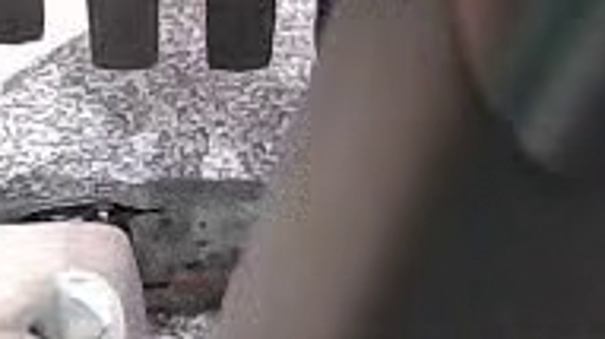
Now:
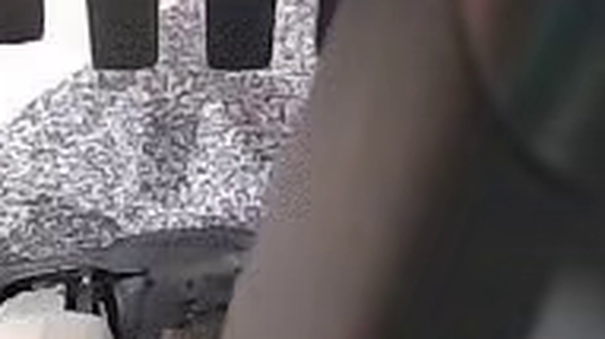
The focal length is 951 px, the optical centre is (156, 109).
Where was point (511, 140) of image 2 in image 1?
on the gripper
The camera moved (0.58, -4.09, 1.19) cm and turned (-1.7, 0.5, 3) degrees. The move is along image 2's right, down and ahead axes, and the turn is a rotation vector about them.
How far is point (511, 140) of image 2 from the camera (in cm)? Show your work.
Same point in image 1: it moves with the camera, so can't triangulate
Depth ≈ 5.1 cm
